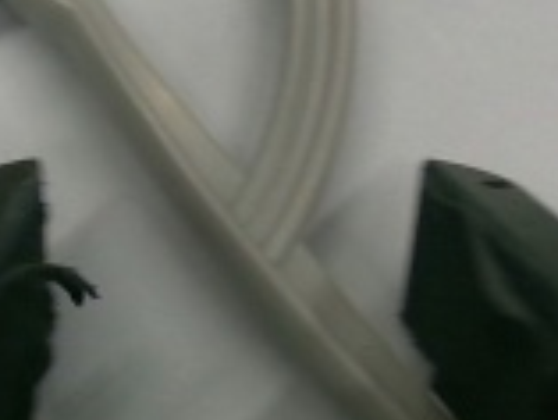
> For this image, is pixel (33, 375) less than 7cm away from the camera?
Nope
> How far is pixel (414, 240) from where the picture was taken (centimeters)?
9.9
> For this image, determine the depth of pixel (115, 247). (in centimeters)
10.9
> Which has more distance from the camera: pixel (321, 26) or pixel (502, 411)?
pixel (321, 26)
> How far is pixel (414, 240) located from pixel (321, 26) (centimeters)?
4.3
